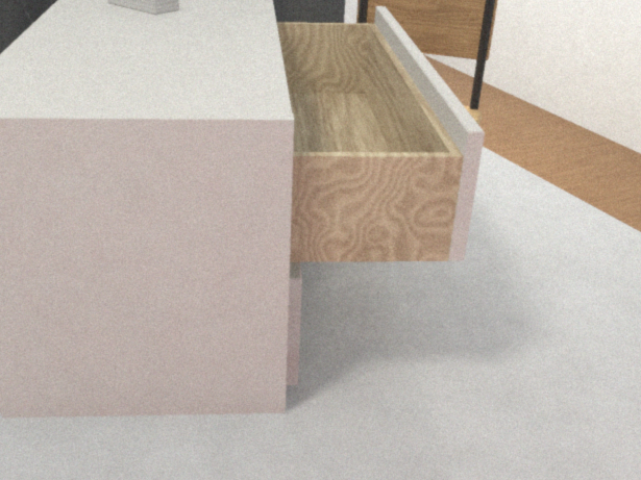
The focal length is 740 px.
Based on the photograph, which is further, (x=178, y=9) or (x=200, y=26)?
(x=178, y=9)

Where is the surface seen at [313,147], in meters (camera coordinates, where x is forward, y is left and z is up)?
(0.779, 0.008, 0.097)

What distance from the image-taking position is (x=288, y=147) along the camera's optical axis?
20.02 inches

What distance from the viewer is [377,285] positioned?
0.807m

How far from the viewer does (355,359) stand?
693 millimetres

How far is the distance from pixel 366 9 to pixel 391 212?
1.890 meters

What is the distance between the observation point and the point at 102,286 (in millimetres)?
549

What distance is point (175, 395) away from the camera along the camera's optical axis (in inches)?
23.81

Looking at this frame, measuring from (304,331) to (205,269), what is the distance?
203 millimetres

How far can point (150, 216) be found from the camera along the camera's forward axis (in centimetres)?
52.4

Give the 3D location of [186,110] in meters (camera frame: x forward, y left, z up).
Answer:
(0.508, 0.092, 0.089)

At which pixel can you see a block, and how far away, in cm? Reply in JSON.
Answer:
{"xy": [145, 1], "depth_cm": 75.9}

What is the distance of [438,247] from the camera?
0.583m

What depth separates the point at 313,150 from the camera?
77.2 centimetres

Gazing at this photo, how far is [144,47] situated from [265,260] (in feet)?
0.778

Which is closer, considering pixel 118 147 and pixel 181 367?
pixel 118 147

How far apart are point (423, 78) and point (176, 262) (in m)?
0.282
